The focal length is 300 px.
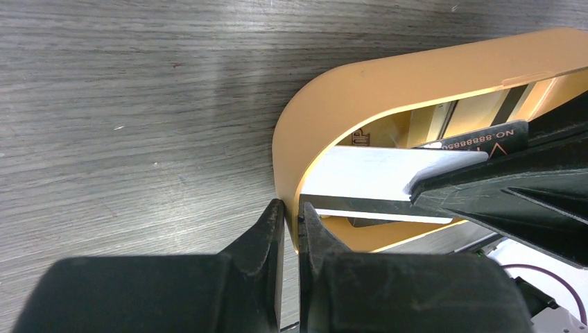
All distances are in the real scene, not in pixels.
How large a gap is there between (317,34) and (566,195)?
0.387 feet

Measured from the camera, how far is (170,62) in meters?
0.102

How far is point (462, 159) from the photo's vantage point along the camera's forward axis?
13.1cm

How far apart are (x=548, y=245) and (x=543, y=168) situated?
1.81 inches

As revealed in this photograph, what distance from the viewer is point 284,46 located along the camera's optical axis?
0.383ft

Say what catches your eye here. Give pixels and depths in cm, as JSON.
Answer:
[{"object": "credit card", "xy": [367, 173], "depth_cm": 14.8}, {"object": "orange tray", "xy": [388, 83], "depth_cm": 10.9}]

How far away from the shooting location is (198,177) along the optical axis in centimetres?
14.1

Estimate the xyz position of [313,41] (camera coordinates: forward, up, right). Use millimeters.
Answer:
(121, 51, 8)

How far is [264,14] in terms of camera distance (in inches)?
4.15

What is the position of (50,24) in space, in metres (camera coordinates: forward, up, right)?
(0.081, 0.039, -0.067)

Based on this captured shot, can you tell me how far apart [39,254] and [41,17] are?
101 millimetres

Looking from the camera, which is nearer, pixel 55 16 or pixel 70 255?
pixel 55 16

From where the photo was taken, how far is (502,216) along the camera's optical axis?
0.135 metres

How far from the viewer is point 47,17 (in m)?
0.080

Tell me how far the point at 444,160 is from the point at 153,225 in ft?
0.465

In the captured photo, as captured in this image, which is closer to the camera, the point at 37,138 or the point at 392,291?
the point at 392,291

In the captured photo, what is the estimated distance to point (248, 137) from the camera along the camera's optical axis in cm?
13.8

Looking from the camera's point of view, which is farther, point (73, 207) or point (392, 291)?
point (73, 207)
